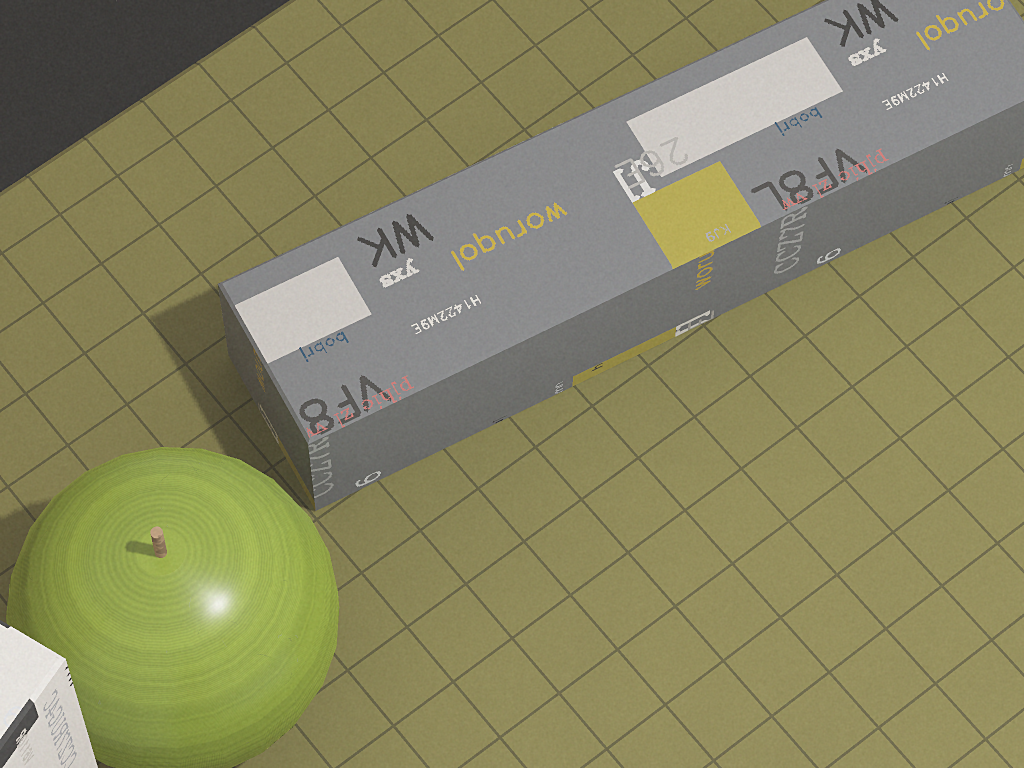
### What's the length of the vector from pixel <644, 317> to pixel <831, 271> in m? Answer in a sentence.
Going straight from pixel <644, 317> to pixel <831, 271> covers 0.052 m.

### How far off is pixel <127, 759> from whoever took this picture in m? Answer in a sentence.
The distance from the camera to pixel <127, 759> is 0.736 m.

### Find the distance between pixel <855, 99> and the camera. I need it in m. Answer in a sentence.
In this image, the depth of pixel <855, 99> is roughly 0.802 m.

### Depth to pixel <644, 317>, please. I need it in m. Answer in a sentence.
Looking through the camera, pixel <644, 317> is about 0.798 m away.

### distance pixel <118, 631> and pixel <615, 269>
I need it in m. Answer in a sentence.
The distance separating pixel <118, 631> and pixel <615, 269> is roughly 0.140 m.

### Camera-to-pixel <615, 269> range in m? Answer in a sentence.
The estimated depth of pixel <615, 269> from the camera is 0.783 m.

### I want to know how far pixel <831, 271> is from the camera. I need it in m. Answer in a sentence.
Judging by eye, pixel <831, 271> is 0.824 m from the camera.

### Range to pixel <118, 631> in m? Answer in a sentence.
The distance from the camera to pixel <118, 631> is 0.720 m.

